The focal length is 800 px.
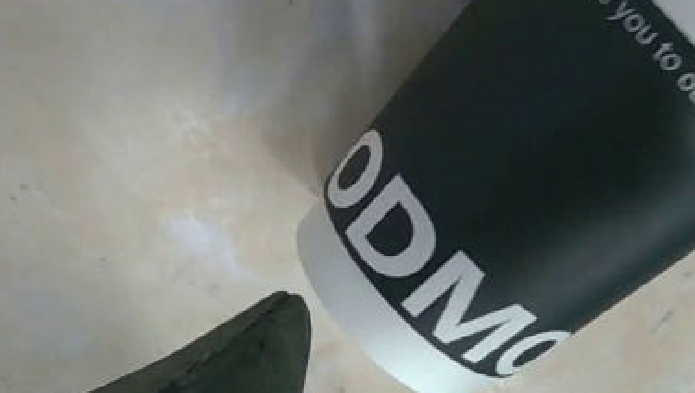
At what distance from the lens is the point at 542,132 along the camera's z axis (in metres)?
0.149

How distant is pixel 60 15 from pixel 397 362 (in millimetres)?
102

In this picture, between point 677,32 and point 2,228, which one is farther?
point 2,228

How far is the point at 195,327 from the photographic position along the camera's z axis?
23.1 cm

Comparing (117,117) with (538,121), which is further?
(117,117)

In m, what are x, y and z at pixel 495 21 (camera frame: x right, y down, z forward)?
(0.030, -0.035, 0.159)

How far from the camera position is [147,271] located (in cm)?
21.9

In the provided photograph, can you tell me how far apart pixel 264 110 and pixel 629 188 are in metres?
0.095

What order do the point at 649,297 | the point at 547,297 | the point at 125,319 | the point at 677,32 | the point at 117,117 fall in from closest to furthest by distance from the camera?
the point at 677,32, the point at 547,297, the point at 117,117, the point at 125,319, the point at 649,297

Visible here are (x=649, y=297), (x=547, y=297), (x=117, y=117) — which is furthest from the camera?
(x=649, y=297)

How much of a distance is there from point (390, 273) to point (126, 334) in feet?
0.292

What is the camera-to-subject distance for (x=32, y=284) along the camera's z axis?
0.213m

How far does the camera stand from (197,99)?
20.0 cm

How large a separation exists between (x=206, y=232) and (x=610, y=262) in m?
0.107

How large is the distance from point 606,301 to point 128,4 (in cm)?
12.1

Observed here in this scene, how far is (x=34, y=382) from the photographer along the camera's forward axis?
0.742 feet

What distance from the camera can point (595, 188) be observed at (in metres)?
0.148

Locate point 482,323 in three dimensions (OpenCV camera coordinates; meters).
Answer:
(0.028, 0.027, 0.165)

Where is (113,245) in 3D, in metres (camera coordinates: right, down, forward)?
(-0.055, 0.012, 0.213)

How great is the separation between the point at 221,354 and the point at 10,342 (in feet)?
0.401

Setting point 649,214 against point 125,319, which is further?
point 125,319

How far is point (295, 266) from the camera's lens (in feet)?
0.752

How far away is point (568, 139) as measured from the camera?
0.482 feet
